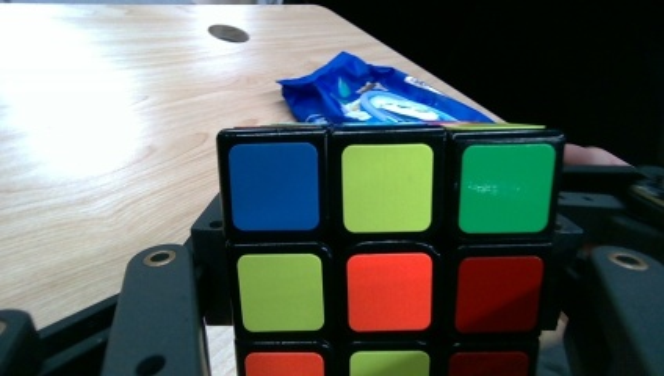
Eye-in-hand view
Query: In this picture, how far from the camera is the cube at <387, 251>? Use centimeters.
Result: 6.7 centimeters
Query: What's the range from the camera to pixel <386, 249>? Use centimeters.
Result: 6.7 centimeters
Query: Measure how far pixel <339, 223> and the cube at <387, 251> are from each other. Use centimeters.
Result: 1.1 centimeters
